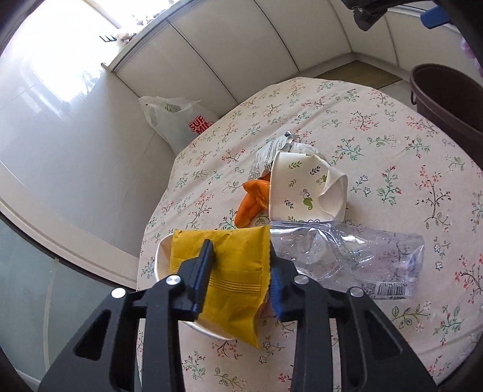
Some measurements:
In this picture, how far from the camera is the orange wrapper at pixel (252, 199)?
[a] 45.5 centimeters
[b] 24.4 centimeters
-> b
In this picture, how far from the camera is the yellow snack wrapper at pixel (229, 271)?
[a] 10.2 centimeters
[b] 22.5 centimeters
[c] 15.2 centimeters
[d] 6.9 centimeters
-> a
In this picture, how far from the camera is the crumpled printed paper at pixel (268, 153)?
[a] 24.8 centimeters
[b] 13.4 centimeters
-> a
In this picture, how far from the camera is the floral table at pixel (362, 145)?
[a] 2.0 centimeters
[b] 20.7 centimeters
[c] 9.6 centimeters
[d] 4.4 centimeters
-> b
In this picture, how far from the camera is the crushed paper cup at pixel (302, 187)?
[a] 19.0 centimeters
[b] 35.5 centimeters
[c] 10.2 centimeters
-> a
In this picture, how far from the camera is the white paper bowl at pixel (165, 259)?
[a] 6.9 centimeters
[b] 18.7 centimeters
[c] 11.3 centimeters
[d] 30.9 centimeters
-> b
